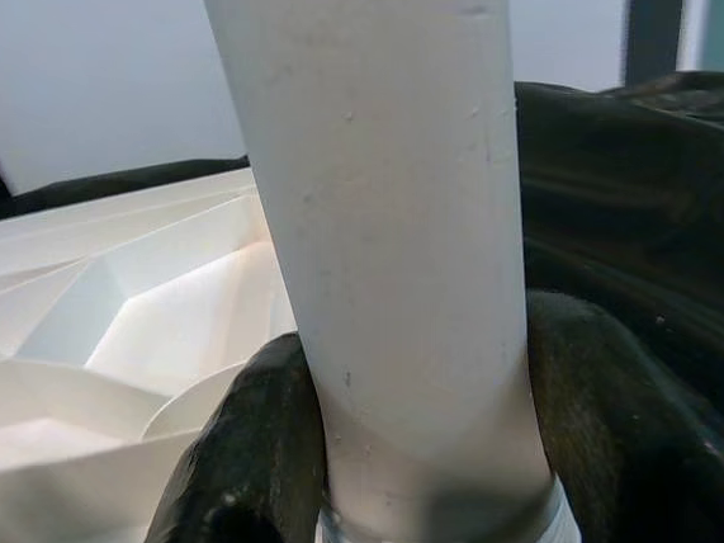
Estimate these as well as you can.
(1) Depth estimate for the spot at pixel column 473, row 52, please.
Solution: 58 millimetres
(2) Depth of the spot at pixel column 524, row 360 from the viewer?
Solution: 74 millimetres
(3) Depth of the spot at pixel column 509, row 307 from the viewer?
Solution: 68 millimetres
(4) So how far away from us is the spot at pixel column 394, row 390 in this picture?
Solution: 70 millimetres
